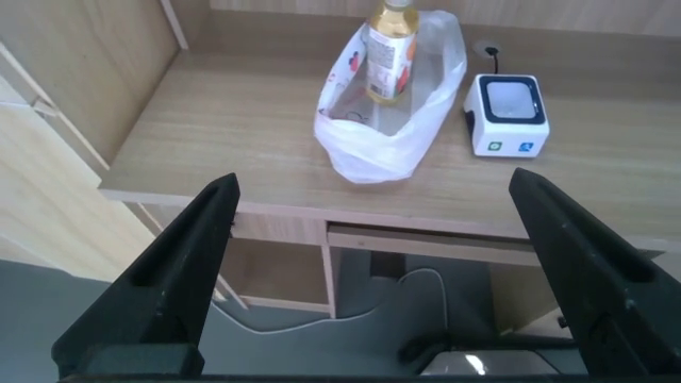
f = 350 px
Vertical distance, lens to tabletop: 41.1 cm.
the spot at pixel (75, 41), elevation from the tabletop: 13.2 cm.
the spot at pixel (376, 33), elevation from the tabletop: 12.1 cm.
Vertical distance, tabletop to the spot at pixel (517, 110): 5.9 cm.
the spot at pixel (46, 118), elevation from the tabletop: 8.6 cm.
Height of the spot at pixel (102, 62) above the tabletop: 8.8 cm.
